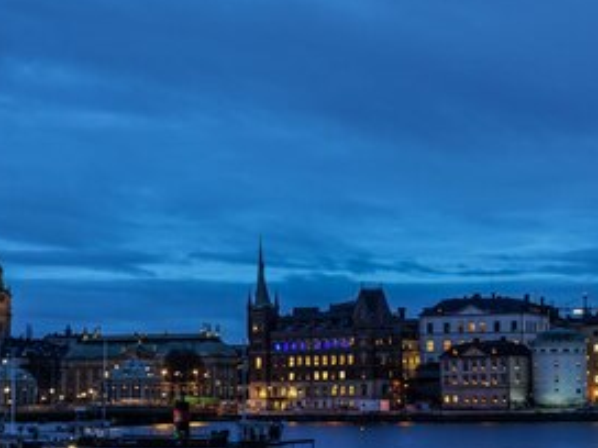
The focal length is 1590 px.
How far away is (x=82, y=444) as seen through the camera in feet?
249

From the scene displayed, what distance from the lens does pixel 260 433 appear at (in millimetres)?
72951

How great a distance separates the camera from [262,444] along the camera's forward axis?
71315 millimetres

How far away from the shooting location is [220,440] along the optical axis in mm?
71608

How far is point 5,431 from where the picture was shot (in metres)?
77.7
